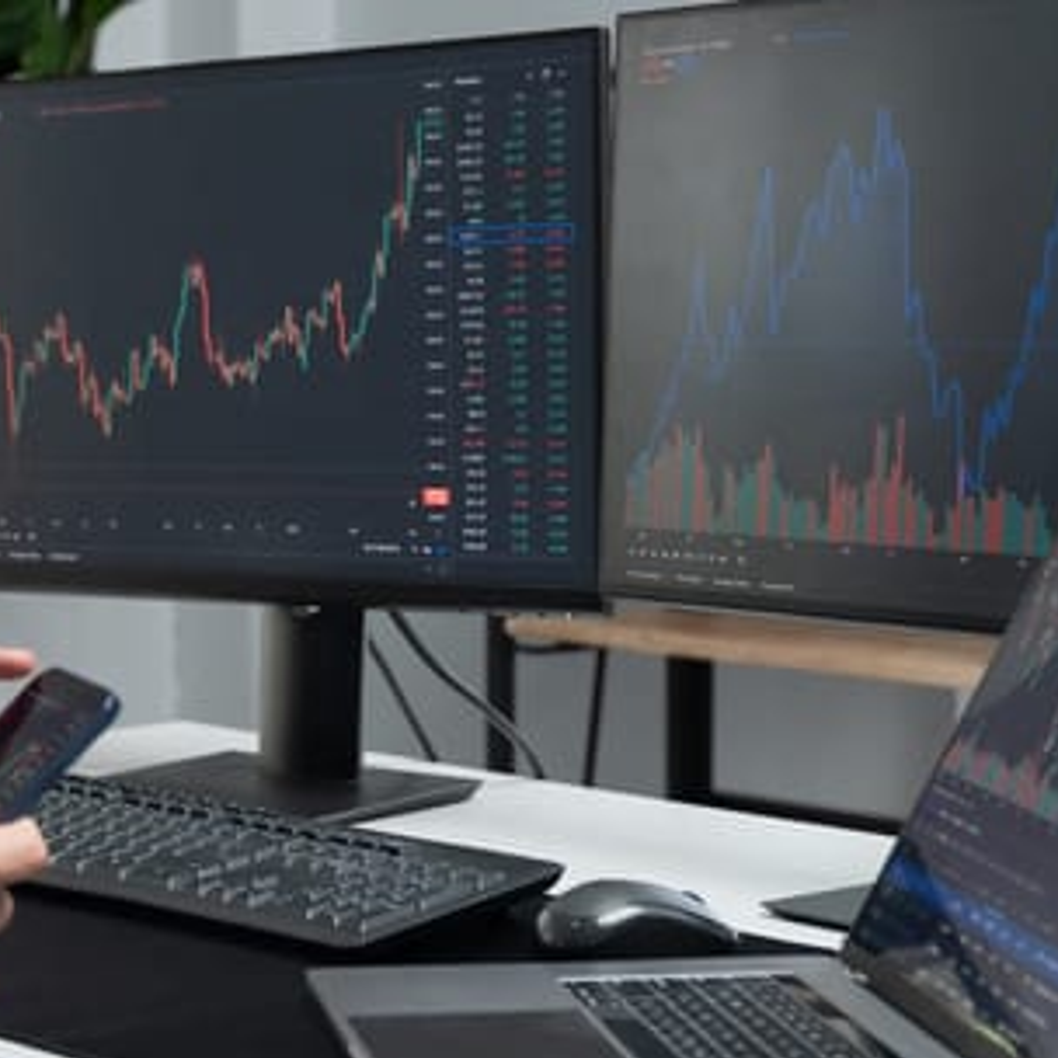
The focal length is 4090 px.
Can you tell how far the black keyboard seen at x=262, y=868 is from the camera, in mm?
about 1963 mm
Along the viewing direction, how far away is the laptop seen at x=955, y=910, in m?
about 1.730 m
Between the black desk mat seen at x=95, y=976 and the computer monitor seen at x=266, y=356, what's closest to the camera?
the black desk mat
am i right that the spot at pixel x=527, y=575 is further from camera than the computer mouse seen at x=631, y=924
yes
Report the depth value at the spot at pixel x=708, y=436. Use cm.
about 207.2 cm
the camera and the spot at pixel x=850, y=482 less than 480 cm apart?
yes
